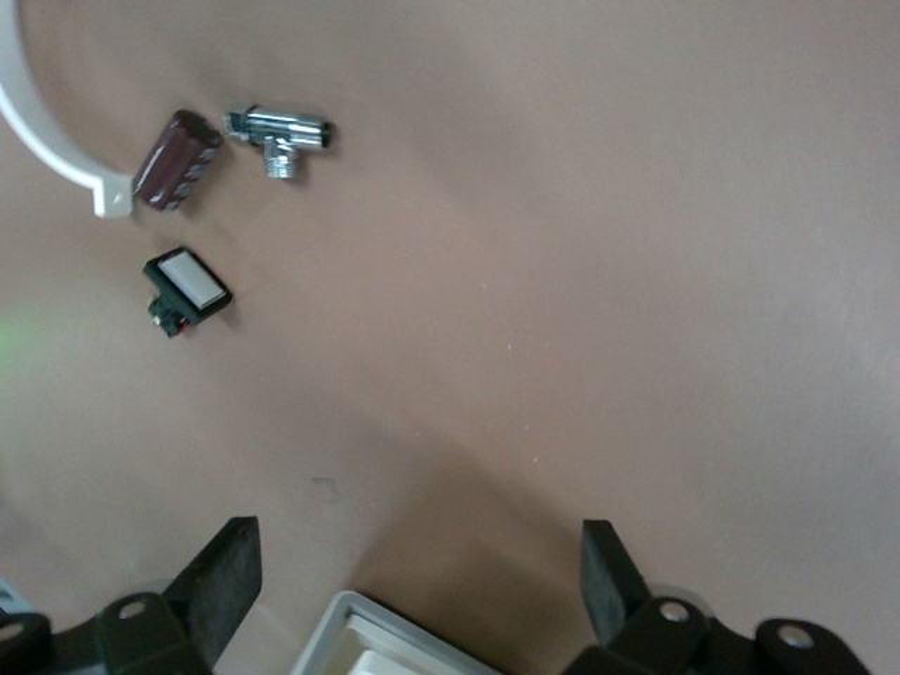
<question>For moving the small white-faced switch to the dark red cylinder, state the direction in the image: up or down.</question>
<answer>Up</answer>
<question>Where is the small white-faced switch vertically in the frame compared to the chrome fitting, up or down?</question>
<answer>Down</answer>
